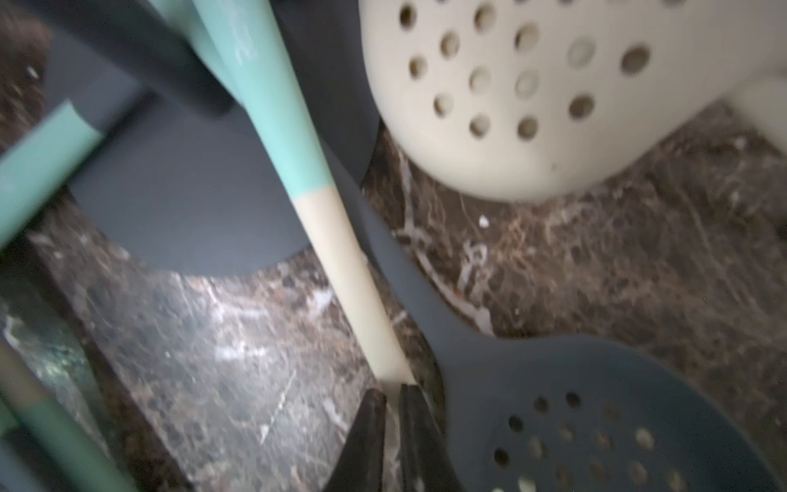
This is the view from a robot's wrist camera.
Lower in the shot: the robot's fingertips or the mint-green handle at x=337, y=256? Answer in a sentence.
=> In the shot, the robot's fingertips appear lower than the mint-green handle at x=337, y=256.
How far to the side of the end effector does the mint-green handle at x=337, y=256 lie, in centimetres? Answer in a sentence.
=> The sideways correction needed to align the end effector with the mint-green handle at x=337, y=256 is 1.8 centimetres to the left.
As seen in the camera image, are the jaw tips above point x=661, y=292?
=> No.
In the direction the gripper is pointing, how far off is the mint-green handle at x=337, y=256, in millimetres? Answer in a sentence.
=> Measured along the approach axis, the fingertips are short of the mint-green handle at x=337, y=256 by 14 millimetres.
